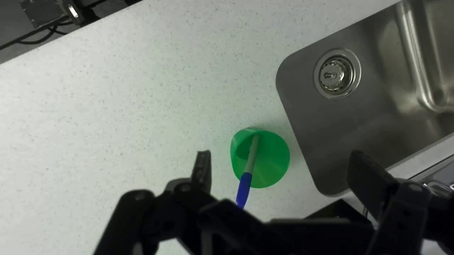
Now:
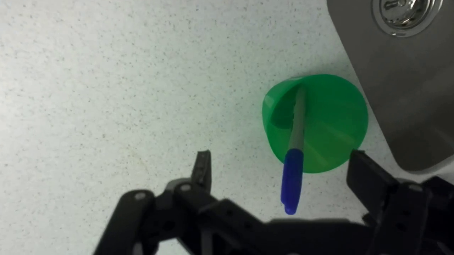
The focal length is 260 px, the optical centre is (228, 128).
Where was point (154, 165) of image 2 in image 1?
[153, 177]
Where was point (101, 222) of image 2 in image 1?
[108, 216]
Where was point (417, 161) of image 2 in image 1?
[330, 188]
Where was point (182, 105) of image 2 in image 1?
[178, 137]
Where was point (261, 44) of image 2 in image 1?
[233, 103]
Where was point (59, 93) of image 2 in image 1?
[96, 122]
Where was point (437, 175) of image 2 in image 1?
[342, 198]
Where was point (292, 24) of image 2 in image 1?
[253, 94]
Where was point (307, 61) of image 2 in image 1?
[261, 117]
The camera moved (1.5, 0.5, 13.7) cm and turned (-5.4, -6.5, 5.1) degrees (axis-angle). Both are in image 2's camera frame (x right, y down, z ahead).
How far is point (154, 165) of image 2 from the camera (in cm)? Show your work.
In image 1: (153, 177)
Lens distortion: small
Without the rotation = (153, 177) rotated by (5.4, 6.5, -5.1) degrees = (188, 156)
Disparity in x = 188 - 154 = 34 px
Pixels from centre = 188 - 228 = -40 px
Depth = (focal length · move right - pixels from centre · move ahead) / disparity = (260 · 1.5 - (-40) · 13.7) / 34 = (390 - (-548)) / 34 = 938 / 34 = 27.6 cm
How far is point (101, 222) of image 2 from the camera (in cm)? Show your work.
In image 1: (108, 216)
Lens distortion: small
Without the rotation = (108, 216) rotated by (5.4, 6.5, -5.1) degrees = (151, 195)
Disparity in x = 151 - 101 = 50 px
Pixels from centre = 151 - 228 = -77 px
Depth = (focal length · move right - pixels from centre · move ahead) / disparity = (260 · 1.5 - (-77) · 13.7) / 50 = (390 - (-1054.9)) / 50 = 1444.9 / 50 = 28.9 cm
